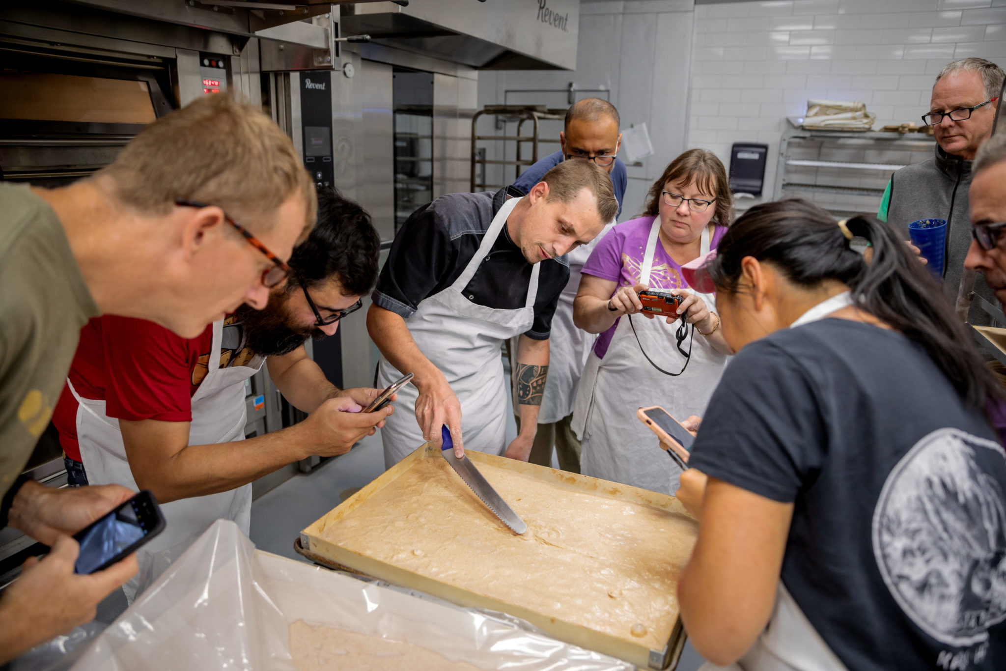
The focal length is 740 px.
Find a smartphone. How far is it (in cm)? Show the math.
Location: (119, 533)
Endpoints: (74, 567), (157, 505)
Size in pixels = sqrt((157 - 74)^2 + (567 - 505)^2) = 104 px
Actual size: about 12.4 cm
Distance from the camera = focal length * actual size / size in pixels = 740 * 12.4 / 104 = 88.2 cm
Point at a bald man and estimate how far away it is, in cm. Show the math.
Location: (571, 339)
Endpoints: (549, 463), (592, 97)
Size in pixels = sqrt((592 - 549)^2 + (463 - 97)^2) = 369 px
Actual size: about 120.4 cm
Distance from the camera = focal length * actual size / size in pixels = 740 * 120.4 / 369 = 241.5 cm
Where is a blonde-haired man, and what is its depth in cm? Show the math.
Location: (479, 306)
Endpoints: (388, 466), (563, 161)
Size in pixels = sqrt((563 - 388)^2 + (466 - 161)^2) = 352 px
Actual size: about 82.5 cm
Distance from the camera = focal length * actual size / size in pixels = 740 * 82.5 / 352 = 173.4 cm
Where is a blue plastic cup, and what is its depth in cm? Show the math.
Location: (931, 242)
Endpoints: (924, 219), (939, 281)
Size in pixels = sqrt((939 - 924)^2 + (281 - 219)^2) = 64 px
Actual size: about 15.5 cm
Distance from the camera = focal length * actual size / size in pixels = 740 * 15.5 / 64 = 179.2 cm
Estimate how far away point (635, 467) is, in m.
1.908
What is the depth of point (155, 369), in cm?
117.0
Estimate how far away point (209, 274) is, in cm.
88.1
